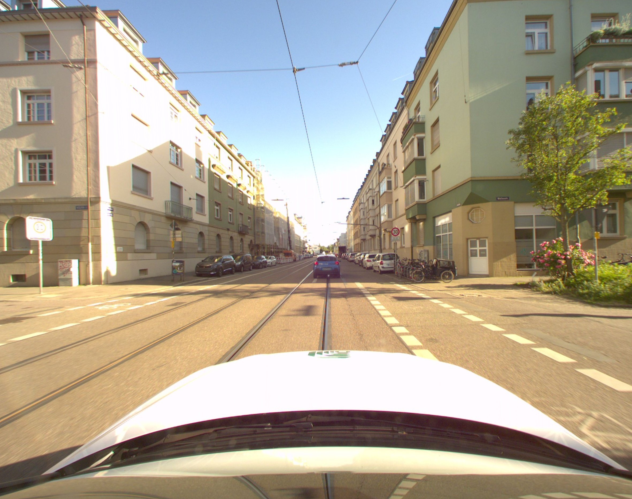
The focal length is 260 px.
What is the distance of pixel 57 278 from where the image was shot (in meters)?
14.6

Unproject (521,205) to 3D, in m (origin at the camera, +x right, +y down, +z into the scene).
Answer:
(11.00, -2.31, 13.42)

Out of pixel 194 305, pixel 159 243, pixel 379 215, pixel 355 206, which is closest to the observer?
pixel 194 305

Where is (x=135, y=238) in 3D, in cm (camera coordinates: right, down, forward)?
(-1176, -73, 1749)

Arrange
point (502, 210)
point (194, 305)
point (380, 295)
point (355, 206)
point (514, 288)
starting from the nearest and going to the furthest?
1. point (194, 305)
2. point (380, 295)
3. point (514, 288)
4. point (502, 210)
5. point (355, 206)

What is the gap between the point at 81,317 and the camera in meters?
7.02

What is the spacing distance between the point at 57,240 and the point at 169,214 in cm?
647

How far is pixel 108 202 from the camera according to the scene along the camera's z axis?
15.0 meters

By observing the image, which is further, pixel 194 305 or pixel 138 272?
pixel 138 272

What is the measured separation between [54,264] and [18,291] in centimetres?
214

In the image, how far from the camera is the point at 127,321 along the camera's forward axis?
6.35 metres

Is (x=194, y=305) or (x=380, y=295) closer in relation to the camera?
(x=194, y=305)

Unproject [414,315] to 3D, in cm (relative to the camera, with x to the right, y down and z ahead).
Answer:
(234, 153, 599)

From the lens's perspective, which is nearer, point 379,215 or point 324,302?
point 324,302

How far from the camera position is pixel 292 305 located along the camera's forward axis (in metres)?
7.70

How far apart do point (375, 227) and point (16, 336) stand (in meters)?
40.3

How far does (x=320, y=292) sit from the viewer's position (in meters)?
9.92

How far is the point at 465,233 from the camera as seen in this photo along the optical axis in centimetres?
1430

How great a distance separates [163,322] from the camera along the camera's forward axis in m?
6.15

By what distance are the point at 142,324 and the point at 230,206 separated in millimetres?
28898

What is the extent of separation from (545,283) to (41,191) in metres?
24.3

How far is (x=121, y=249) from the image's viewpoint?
51.9 feet

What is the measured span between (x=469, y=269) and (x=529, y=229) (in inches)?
201
